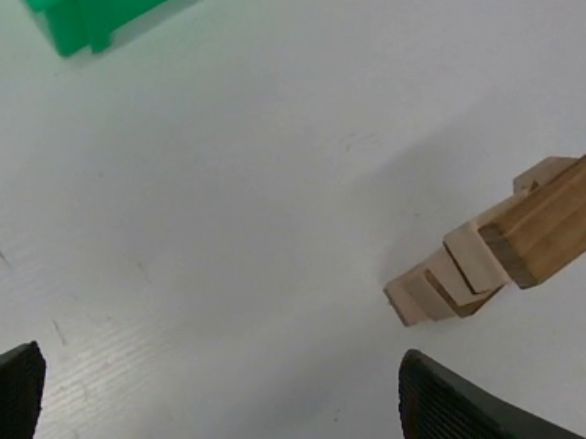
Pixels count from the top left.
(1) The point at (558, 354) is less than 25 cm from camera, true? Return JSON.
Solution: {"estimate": false}
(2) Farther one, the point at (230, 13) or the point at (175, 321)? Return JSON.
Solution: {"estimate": "point at (230, 13)"}
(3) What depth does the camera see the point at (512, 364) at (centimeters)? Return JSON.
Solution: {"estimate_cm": 41}
